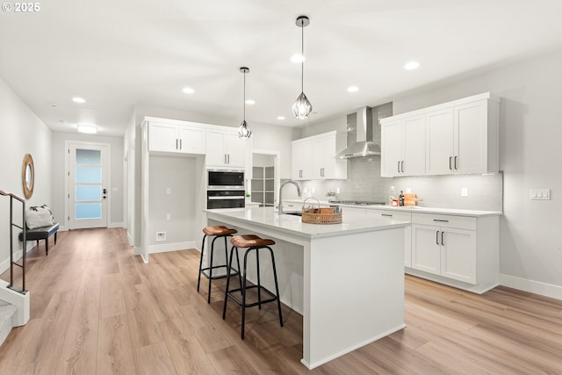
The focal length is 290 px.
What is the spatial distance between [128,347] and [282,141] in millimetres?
5554

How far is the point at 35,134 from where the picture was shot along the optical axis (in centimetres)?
615

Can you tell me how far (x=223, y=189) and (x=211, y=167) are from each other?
0.47 metres

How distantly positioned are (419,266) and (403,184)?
1485 millimetres

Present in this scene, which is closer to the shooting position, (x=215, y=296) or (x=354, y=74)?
(x=215, y=296)

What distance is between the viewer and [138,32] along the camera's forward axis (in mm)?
2881

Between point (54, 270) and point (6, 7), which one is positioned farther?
point (54, 270)

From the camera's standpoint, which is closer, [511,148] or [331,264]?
[331,264]

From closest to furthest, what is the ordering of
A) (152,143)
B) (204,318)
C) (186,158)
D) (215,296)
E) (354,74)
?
1. (204,318)
2. (215,296)
3. (354,74)
4. (152,143)
5. (186,158)

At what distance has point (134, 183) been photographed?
5.43 metres

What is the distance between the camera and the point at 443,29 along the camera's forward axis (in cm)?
282

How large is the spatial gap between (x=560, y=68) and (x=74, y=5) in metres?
4.96

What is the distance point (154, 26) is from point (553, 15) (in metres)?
3.63

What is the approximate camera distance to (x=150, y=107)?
5473mm

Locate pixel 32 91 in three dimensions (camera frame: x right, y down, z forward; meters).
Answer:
(-4.00, -1.54, 4.69)

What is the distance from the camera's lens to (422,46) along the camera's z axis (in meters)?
3.17

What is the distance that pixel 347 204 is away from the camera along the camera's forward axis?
16.9 ft

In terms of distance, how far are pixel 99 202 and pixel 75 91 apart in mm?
5014

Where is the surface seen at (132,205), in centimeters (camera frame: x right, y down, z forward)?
(-306, 38, 599)

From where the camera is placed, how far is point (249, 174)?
6238 mm

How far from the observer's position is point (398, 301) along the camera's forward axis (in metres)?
2.53

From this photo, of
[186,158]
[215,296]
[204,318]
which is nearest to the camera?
[204,318]

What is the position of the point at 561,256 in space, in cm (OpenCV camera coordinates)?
(314, 77, 325)
